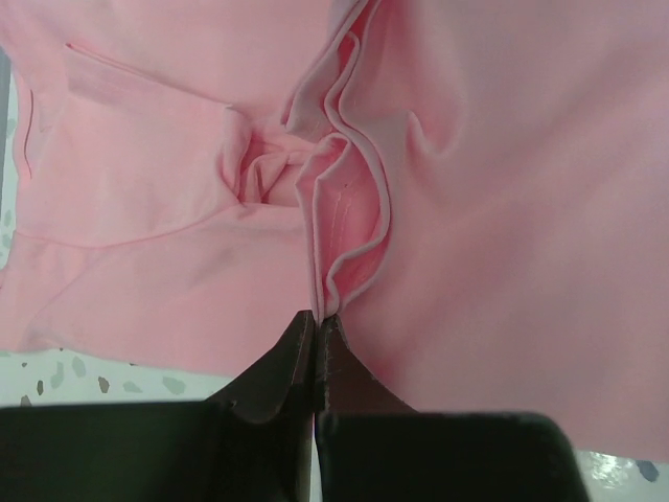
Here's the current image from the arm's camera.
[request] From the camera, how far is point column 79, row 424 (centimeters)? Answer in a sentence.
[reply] It's roughly 3.3 cm from the lens.
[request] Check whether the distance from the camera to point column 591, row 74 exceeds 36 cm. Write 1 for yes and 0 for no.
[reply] 0
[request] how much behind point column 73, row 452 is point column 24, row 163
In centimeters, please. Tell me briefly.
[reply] About 25.0 cm further away.
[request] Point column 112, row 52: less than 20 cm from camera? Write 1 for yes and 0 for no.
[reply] 0
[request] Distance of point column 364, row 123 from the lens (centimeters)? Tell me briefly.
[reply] Around 15.8 cm.
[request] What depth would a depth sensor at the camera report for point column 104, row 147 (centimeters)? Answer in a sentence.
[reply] Its depth is about 25.5 cm.
